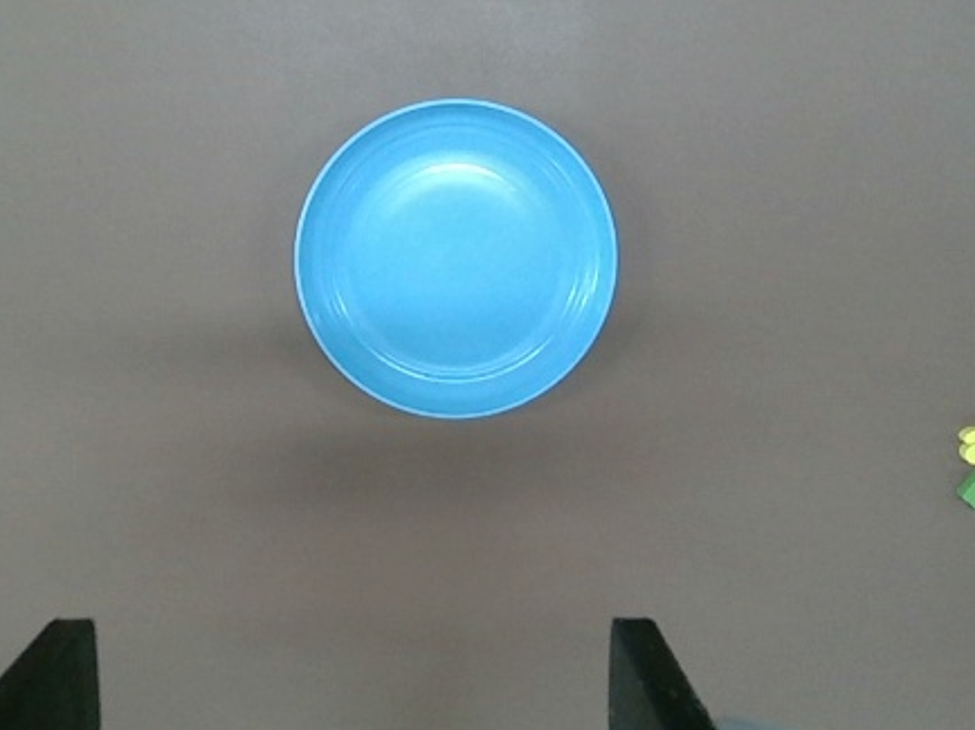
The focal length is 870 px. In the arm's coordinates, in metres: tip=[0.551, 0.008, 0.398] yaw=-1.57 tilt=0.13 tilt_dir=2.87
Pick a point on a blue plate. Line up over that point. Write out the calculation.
Blue plate: at (457, 261)
Going straight down, the gripper lands at: (417, 273)
Gap right in the image ≈ 0.025 m
Gap up in the image ≈ 0.007 m
Image right, in the arm's axes = (cos(yaw), sin(yaw)) = (cos(-1.57), sin(-1.57)) = (0.001, -1.000)
Image up, in the arm's axes = (-sin(yaw), cos(yaw)) = (1.000, 0.001)
Move = gap right × image right + gap up × image up = 0.025 × (0.001, -1.000) + 0.007 × (1.000, 0.001) = (0.007, -0.025) m
Goal = tip + move = (0.551, 0.008) + (0.007, -0.025) = (0.558, -0.017) m
Length of the move = √(0.007² + (-0.025)²) = 0.026 m
Lined up before the move (within 0.02 m)? 0.026 ≥ 0.02, so no
